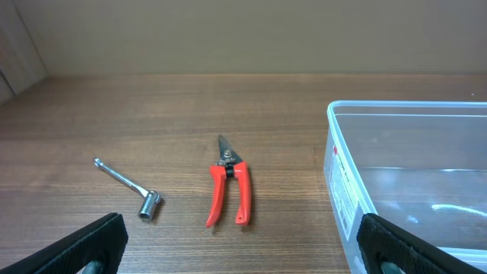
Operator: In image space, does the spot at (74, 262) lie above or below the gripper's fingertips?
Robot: below
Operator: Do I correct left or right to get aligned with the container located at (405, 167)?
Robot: right
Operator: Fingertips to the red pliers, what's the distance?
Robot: around 9.6 in
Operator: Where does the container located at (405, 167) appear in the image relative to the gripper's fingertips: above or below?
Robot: above
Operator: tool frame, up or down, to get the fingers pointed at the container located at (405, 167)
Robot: down
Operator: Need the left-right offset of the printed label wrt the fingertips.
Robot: right by 3.5 in
